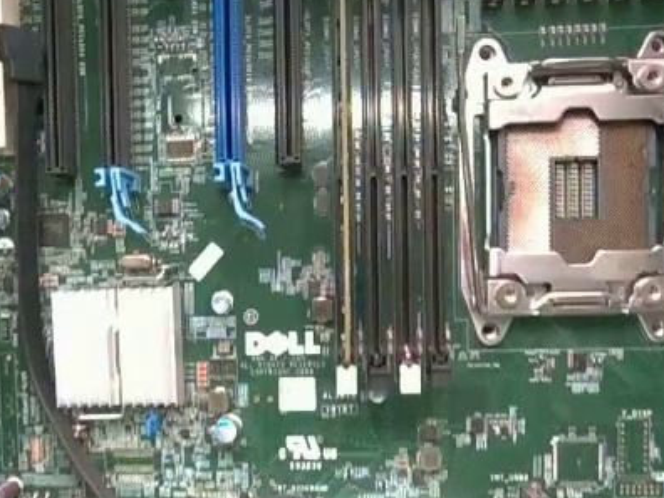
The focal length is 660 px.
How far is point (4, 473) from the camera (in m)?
0.247
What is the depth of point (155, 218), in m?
0.238
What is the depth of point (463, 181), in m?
0.224
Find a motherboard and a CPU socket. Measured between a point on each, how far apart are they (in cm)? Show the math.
Motherboard: at (378, 225), depth ≈ 22.8 cm
CPU socket: at (575, 158), depth ≈ 22.0 cm
Offset across the image ≈ 6.9 cm
Depth offset = 22.8 - 22.0 = 0.8 cm
Distance = √(offset across the image² + depth offset²) = √(6.9² + 0.8²) = 6.9 cm
